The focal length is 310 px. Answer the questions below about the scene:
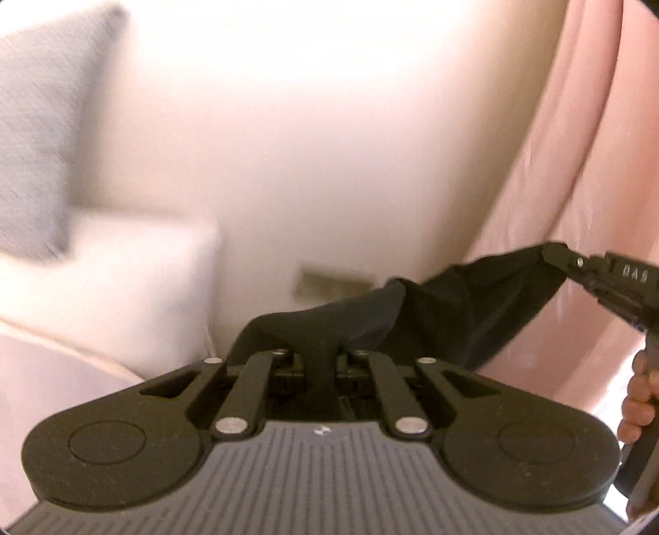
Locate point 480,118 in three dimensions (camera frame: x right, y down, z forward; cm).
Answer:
(28.5, -27.0, 47.1)

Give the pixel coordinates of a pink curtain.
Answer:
[597, 144]

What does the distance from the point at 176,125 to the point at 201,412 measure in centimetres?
46.6

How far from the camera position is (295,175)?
482mm

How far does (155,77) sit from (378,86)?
354 mm

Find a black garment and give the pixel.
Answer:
(432, 313)

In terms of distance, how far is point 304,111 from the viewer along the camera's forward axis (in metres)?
0.433

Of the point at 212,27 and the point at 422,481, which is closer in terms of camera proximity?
the point at 422,481

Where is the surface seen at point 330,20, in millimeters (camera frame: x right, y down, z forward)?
(6, -380, 366)

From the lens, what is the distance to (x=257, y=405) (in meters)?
0.070

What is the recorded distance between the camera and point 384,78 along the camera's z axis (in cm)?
42.3

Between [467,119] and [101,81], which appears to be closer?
[101,81]

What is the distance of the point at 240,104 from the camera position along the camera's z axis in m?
0.410

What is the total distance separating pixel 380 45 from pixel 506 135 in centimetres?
29.9

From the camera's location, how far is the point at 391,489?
0.043 m

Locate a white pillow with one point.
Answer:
[123, 280]

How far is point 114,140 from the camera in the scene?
38.3cm

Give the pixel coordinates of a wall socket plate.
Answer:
[333, 280]

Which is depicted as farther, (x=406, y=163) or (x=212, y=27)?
(x=406, y=163)

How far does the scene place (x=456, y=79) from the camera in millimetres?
431

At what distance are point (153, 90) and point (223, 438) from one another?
0.501 m

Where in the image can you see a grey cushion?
(37, 144)
